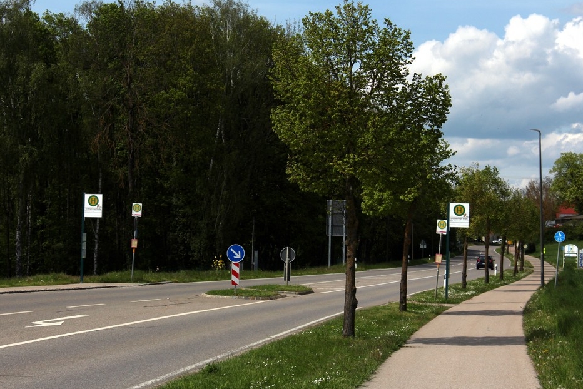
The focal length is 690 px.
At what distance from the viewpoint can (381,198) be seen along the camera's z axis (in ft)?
67.0

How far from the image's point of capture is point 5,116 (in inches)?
1539

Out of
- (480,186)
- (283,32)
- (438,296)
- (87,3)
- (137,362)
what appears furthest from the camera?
(283,32)

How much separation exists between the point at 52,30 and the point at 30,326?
1428 inches

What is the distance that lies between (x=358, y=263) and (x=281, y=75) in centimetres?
5725

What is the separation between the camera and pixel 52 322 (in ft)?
49.3

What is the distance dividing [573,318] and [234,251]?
37.7 feet

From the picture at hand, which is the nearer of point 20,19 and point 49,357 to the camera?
point 49,357

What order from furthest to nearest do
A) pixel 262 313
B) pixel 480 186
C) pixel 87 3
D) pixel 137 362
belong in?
1. pixel 87 3
2. pixel 480 186
3. pixel 262 313
4. pixel 137 362

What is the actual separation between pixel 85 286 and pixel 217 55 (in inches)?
919

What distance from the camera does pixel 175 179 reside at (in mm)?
45244

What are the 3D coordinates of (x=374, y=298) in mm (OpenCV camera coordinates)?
(3390, 4260, 28108)

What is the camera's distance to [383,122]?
13066mm

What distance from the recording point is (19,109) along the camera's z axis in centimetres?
3954

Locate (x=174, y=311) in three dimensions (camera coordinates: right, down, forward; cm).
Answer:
(-321, 321, 1890)

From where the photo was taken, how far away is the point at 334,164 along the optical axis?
12822 millimetres

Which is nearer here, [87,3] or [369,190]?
[369,190]

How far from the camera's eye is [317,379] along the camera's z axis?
887cm

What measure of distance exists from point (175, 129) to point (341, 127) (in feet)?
102

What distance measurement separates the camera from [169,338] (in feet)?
44.1

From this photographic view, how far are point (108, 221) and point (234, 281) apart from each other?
25578 mm

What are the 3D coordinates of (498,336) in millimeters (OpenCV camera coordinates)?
(4546, 3106, 15078)
